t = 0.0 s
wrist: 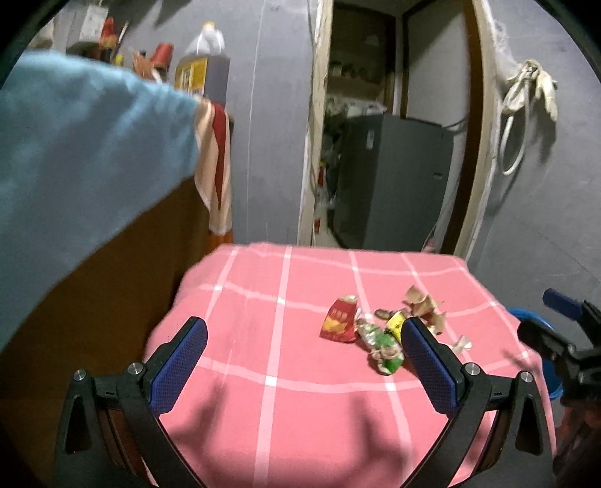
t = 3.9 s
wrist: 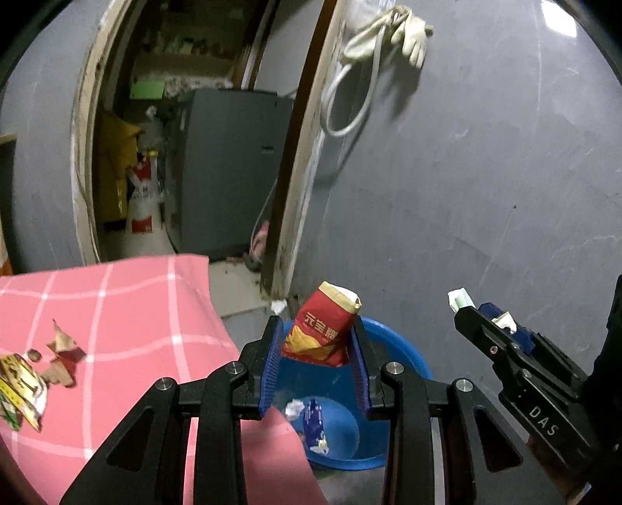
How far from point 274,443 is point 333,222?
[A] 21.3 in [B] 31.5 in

[B]

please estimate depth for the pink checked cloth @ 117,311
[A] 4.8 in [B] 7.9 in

[B]

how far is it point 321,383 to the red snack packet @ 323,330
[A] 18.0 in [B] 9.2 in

[A]

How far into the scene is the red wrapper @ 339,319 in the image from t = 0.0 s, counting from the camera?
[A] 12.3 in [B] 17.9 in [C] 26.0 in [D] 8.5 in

[D]

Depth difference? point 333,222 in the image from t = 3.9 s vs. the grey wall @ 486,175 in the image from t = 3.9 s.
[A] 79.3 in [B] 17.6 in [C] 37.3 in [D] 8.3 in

[B]

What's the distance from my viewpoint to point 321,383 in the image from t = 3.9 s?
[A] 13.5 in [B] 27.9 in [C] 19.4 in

[C]

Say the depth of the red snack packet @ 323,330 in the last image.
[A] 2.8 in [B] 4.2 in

[B]

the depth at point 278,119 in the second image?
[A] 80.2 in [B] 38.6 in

[B]

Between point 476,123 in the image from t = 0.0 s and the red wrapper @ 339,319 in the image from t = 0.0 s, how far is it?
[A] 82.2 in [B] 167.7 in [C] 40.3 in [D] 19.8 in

[C]

